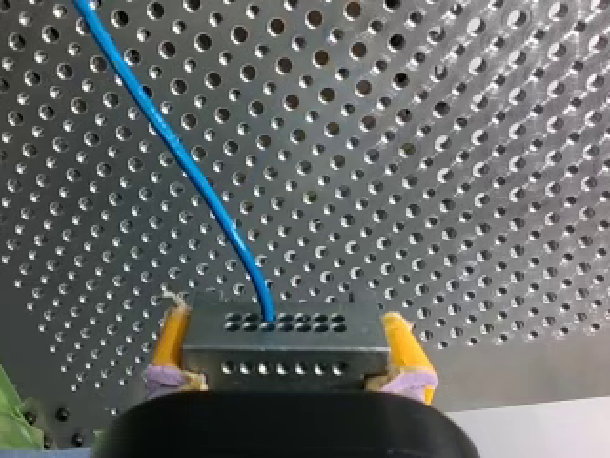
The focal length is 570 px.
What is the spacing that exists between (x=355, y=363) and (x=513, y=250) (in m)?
0.287

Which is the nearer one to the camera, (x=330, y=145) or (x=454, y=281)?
(x=330, y=145)

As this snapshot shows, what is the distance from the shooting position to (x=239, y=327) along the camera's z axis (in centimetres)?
11.7

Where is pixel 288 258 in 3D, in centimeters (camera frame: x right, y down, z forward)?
(-1.1, 2.0, 37.8)

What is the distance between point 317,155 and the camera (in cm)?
33.8

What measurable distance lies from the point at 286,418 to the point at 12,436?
488mm

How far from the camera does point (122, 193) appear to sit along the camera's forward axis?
354mm

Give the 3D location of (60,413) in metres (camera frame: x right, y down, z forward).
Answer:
(-0.198, 0.149, 0.454)

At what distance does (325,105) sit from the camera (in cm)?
32.4

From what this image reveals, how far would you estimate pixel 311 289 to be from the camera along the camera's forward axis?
1.279 ft

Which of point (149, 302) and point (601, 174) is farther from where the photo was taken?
point (149, 302)

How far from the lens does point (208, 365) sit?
112 millimetres

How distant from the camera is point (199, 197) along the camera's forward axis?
13.98 inches

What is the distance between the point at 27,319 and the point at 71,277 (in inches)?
2.16

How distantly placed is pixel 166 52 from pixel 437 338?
0.258m

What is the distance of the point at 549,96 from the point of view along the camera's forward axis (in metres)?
0.320

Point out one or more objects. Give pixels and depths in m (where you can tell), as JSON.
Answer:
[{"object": "blue cable", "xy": [183, 161]}, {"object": "connector", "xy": [283, 344], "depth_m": 0.112}]

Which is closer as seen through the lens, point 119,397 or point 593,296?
point 593,296
